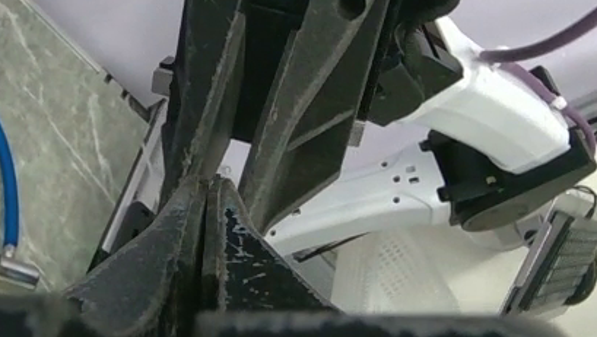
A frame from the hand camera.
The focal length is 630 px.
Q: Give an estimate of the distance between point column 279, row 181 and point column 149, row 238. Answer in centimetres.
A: 8.6 centimetres
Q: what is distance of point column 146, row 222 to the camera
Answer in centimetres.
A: 71.2 centimetres
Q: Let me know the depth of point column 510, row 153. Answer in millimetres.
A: 490 millimetres
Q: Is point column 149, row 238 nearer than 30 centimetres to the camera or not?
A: Yes
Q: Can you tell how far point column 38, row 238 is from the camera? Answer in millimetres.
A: 583 millimetres
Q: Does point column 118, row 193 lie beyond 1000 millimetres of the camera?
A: No
